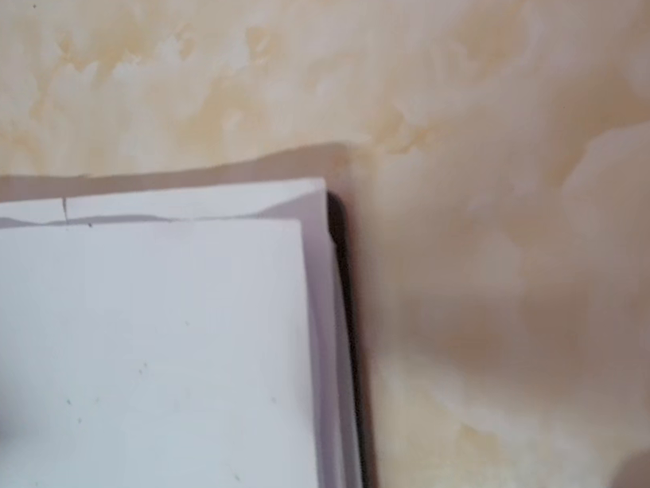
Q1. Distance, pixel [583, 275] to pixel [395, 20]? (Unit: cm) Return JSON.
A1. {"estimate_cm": 6.1}

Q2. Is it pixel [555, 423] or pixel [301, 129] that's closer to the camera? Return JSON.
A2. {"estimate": "pixel [555, 423]"}

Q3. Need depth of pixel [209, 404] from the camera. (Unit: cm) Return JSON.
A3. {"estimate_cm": 16.2}

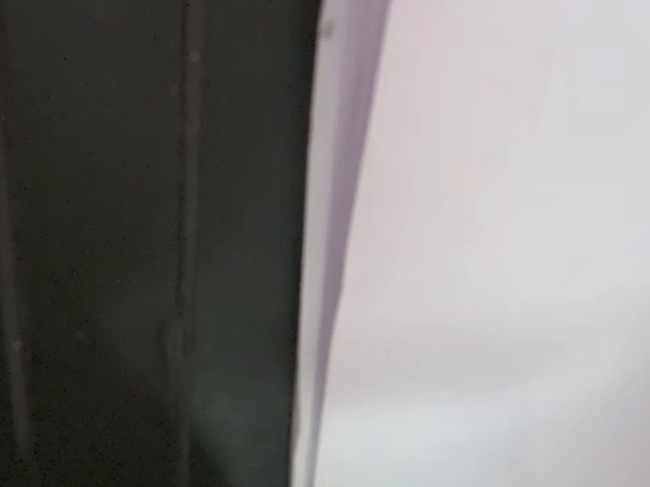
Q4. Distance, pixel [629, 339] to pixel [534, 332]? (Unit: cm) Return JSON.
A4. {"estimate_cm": 2.0}

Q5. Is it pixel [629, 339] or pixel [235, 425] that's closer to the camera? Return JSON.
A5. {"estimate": "pixel [235, 425]"}

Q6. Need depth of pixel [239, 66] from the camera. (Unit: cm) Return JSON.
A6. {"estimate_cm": 6.6}

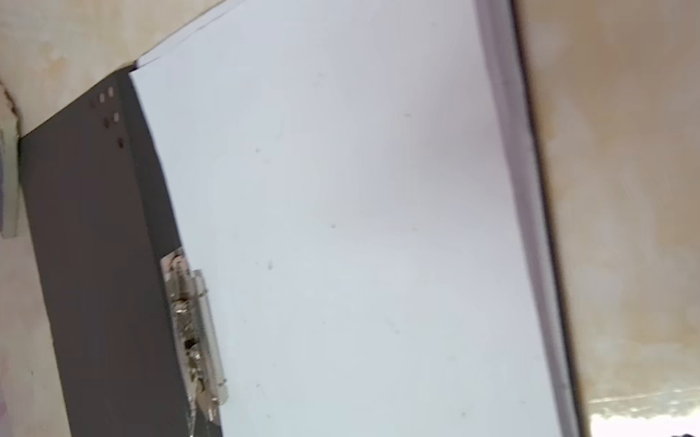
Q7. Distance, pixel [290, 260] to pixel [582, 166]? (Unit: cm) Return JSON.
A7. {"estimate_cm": 14.0}

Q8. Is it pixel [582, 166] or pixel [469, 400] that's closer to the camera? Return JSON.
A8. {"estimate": "pixel [582, 166]"}

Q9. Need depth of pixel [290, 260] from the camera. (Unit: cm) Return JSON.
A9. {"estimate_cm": 22.7}

